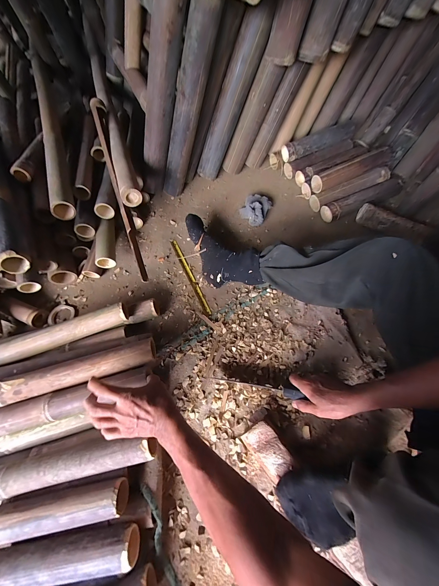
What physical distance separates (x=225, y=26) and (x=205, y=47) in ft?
0.301

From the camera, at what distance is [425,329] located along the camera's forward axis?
16.11 inches

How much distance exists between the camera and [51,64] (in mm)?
1027

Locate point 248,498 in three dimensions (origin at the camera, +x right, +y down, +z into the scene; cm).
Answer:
(3.9, 27.3, 30.8)

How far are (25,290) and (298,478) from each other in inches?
28.38

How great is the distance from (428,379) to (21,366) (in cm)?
81.0

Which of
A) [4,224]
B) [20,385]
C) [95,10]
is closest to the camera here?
[20,385]

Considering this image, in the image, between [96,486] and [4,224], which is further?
[4,224]

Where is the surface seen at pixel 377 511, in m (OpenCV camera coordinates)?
(0.114, 0.157, 0.167)

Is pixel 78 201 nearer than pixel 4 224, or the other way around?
pixel 4 224

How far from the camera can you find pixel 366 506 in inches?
7.04

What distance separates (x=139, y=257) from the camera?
2.161ft

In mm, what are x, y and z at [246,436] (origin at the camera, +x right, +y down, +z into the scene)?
(56, 302, 490)

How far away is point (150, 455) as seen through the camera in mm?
448

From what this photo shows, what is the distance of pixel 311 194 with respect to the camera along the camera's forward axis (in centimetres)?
78.7

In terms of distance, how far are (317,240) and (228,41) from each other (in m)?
0.588

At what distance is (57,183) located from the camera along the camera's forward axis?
0.616 m

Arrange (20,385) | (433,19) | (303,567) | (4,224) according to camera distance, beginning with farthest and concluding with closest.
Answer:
(433,19) → (4,224) → (20,385) → (303,567)

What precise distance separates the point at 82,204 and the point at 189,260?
1.180ft

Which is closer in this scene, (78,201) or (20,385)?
(20,385)

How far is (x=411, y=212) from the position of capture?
0.717 metres

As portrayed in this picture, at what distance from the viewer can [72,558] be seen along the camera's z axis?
38.5 centimetres

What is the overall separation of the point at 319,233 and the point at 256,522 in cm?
72.7
